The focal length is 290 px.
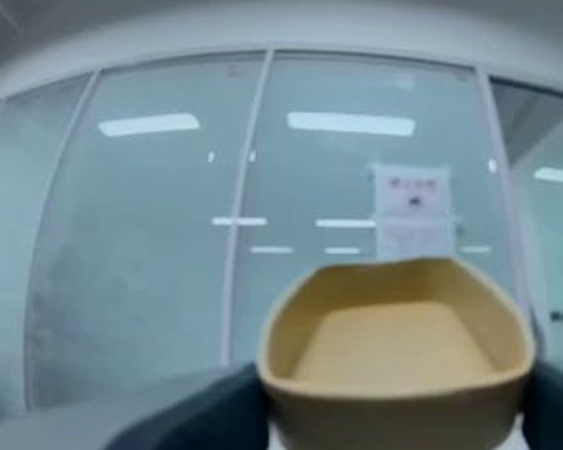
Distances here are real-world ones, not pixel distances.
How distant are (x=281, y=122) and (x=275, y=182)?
0.931 ft

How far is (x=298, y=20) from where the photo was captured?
57.42 inches

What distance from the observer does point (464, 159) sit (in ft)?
3.345

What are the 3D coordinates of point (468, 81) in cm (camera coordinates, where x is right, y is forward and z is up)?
(88.4, 114.1, 75.6)

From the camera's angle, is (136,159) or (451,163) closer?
(451,163)

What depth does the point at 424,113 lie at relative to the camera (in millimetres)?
1123

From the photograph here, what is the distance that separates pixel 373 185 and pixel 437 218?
28.5cm

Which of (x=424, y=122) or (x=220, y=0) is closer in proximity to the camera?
(x=424, y=122)

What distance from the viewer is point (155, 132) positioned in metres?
1.380

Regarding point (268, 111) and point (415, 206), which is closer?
point (415, 206)

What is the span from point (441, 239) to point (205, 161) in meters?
1.014

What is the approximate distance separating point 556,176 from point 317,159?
154.8 centimetres

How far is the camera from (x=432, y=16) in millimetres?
1324

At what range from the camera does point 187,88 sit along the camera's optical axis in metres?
1.429

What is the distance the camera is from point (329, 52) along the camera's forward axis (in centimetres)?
131.5

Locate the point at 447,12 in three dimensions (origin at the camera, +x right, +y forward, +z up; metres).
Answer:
(0.899, 1.317, 1.347)

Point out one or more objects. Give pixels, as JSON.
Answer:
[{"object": "container", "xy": [396, 353]}]

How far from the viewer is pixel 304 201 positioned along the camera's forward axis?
1109 mm
